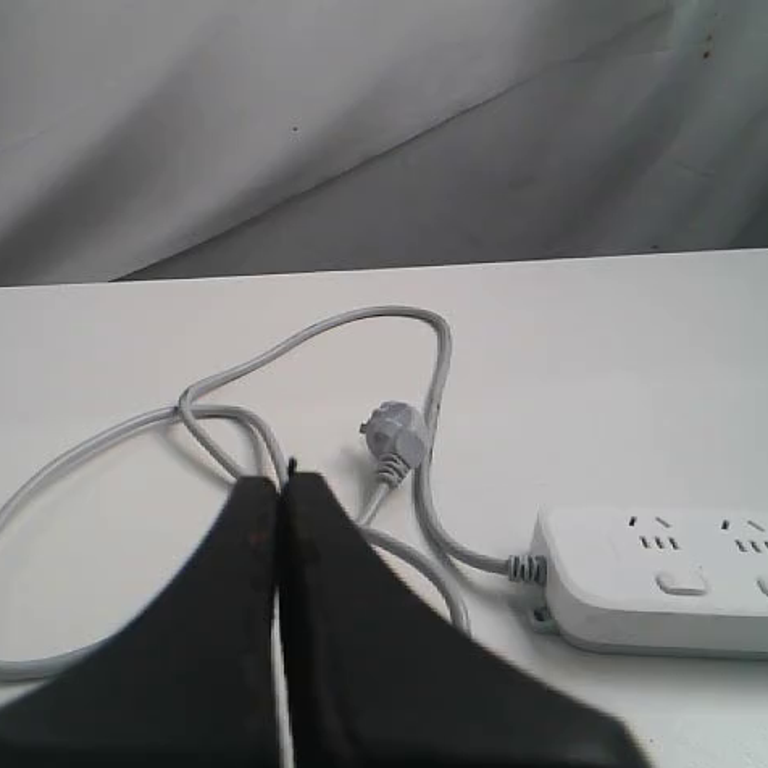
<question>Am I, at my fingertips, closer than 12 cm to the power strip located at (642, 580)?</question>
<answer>no</answer>
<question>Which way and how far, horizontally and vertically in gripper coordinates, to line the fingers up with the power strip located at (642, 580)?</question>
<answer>right: 14.6 cm and down: 12.6 cm</answer>
